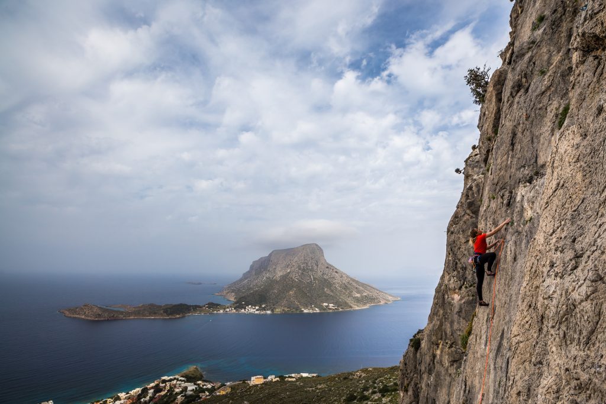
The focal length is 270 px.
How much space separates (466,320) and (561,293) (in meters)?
9.95

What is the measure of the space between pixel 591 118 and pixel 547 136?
317 cm

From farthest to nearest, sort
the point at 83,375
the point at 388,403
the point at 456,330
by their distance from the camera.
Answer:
the point at 83,375
the point at 388,403
the point at 456,330

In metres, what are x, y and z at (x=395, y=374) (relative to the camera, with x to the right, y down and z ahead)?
(16.79, 31.33, 49.03)

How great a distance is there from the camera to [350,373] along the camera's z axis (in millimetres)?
60438

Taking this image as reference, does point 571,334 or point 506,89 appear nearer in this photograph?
point 571,334

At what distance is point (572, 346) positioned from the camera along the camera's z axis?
14.4 feet

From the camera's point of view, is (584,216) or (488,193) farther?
(488,193)

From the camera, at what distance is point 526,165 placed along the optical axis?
8609 millimetres

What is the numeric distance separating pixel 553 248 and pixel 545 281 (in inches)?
25.6

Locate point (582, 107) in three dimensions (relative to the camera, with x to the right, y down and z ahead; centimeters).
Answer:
(553, -187, 535)

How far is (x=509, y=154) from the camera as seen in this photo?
32.1ft

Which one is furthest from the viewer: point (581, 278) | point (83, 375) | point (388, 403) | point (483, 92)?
point (83, 375)

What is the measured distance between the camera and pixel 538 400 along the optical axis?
4.89 metres

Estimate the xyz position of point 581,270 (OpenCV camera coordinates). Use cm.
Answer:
(454, 112, 441)

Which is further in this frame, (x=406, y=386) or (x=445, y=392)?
(x=406, y=386)

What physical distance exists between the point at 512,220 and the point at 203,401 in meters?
64.5

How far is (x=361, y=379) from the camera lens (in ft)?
169

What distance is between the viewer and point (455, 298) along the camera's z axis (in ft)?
46.8

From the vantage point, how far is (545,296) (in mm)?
5094

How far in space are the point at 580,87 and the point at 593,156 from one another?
2013 millimetres

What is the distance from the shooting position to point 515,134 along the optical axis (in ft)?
31.5

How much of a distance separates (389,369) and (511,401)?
6218 centimetres
